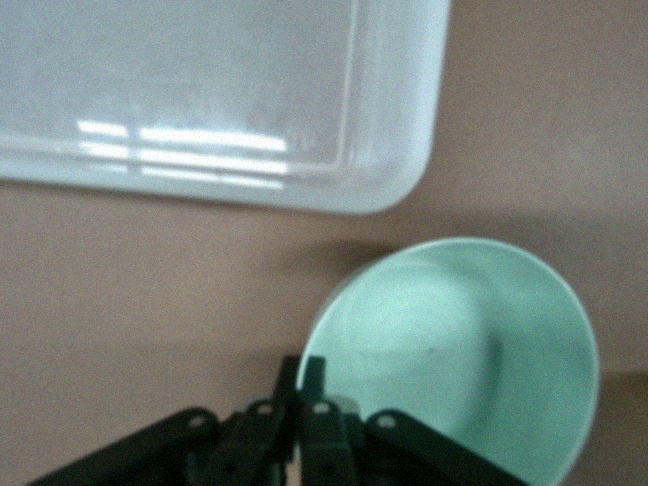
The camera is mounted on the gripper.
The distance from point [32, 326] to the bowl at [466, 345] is 0.207 m.
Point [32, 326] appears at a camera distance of 0.185 m.
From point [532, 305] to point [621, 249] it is 0.059 m.
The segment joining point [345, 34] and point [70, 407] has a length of 0.218 m.
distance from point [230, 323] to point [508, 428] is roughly 0.135 m
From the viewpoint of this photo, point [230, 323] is 0.185 m away.
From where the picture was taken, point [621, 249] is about 0.182 m away.
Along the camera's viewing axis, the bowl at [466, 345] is 0.187 m out.
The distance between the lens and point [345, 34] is 0.171 m.
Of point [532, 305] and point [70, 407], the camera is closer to point [532, 305].
